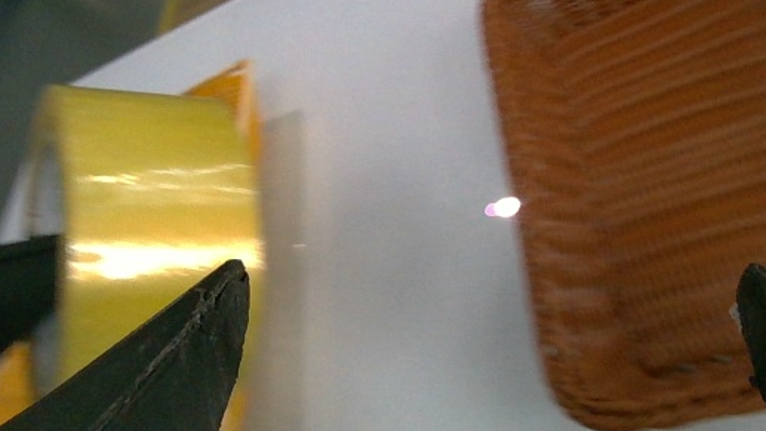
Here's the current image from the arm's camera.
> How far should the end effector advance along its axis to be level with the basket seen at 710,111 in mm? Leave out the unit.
284
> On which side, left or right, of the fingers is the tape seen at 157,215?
left
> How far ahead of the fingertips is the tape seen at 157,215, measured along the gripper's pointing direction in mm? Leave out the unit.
65
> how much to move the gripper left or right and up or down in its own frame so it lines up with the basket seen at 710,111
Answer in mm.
right 172, down 110
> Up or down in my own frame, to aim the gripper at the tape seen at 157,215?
down
